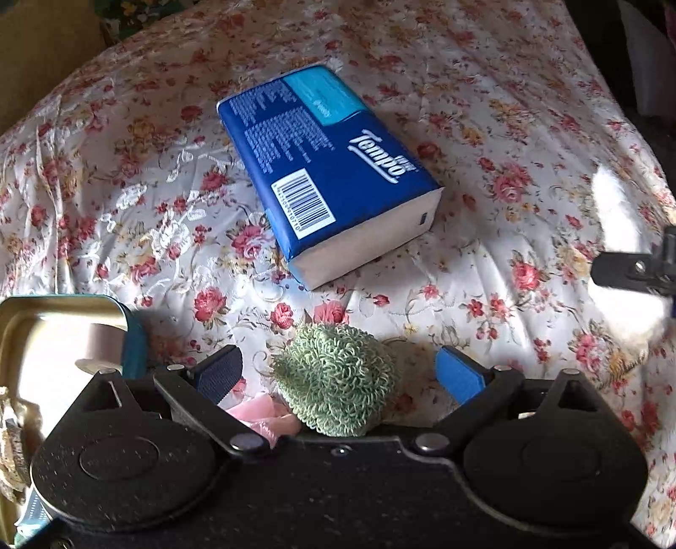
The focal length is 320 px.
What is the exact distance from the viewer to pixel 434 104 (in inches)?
11.08

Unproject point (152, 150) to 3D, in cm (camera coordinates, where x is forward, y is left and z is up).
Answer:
(25.6, 18.8, 12.4)

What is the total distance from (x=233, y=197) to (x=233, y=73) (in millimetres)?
217

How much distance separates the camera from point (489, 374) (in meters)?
0.097

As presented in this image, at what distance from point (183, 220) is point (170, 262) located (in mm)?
36

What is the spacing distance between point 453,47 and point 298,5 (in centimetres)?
25.9

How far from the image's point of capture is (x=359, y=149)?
0.168 m

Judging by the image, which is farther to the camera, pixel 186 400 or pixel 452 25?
pixel 452 25

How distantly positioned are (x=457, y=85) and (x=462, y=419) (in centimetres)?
36.7

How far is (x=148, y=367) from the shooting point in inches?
7.20

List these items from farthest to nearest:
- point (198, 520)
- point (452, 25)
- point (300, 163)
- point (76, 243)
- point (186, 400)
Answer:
point (452, 25) → point (76, 243) → point (300, 163) → point (186, 400) → point (198, 520)

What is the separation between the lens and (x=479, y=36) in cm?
37.1

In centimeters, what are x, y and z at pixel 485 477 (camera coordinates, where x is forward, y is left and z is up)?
(4.6, -2.7, -3.8)

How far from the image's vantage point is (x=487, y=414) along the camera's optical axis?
0.233 ft

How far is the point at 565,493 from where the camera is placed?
3.6cm

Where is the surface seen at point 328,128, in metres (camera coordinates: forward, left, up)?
(0.175, 0.008, 0.088)

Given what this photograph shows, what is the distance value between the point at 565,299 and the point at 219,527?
0.227 metres

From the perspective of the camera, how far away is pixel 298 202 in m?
0.157

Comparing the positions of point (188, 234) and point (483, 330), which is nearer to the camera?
point (483, 330)

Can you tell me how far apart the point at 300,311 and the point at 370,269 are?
5.2cm

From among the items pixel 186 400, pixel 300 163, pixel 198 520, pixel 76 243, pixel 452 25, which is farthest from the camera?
pixel 452 25

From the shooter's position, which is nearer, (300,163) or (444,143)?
(300,163)

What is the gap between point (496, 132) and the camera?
0.260 metres
